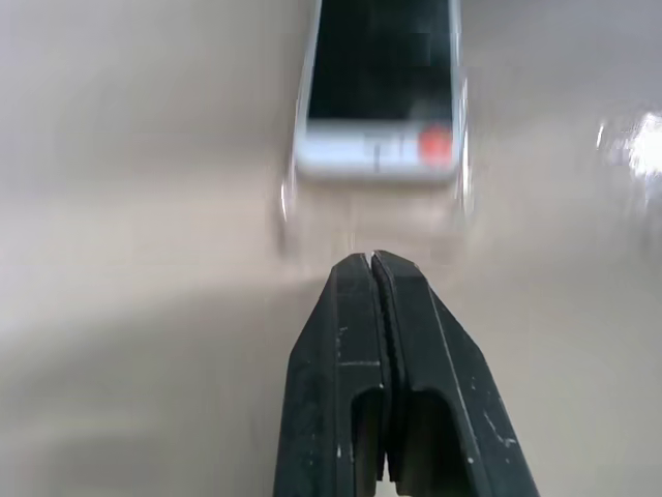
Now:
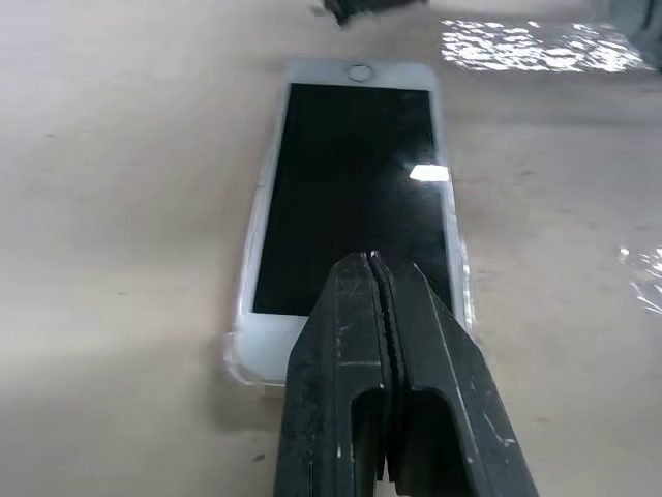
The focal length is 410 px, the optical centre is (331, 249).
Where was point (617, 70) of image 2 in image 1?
out of view
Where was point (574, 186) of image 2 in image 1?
[561, 72]
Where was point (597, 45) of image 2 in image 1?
out of view
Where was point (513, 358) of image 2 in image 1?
[496, 220]
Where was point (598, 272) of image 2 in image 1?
[575, 146]
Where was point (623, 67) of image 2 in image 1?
out of view
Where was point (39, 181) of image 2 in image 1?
[94, 115]
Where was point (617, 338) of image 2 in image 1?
[585, 198]
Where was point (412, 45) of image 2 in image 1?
out of view
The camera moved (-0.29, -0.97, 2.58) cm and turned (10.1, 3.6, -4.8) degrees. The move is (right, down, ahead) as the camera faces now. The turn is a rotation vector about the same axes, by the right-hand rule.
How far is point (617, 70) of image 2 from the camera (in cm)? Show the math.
In image 1: out of view, so can't triangulate
Depth by eye ≈ 17.7 cm
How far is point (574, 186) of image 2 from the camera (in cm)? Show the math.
In image 1: (561, 72)
Lens distortion: small
Without the rotation = (561, 72) rotated by (-10.1, -3.6, 4.8) degrees = (527, 173)
Disparity in x = 527 − 574 = -47 px
Pixels from centre = 527 − 331 = 196 px
Depth = (focal length × move right − pixels from centre × move ahead) ÷ disparity = (410 × (-0.29) − 196 × 2.58) ÷ (-47) = (-118.9 − 505.68) ÷ (-47) = -624.58 ÷ (-47) = 13.3 cm
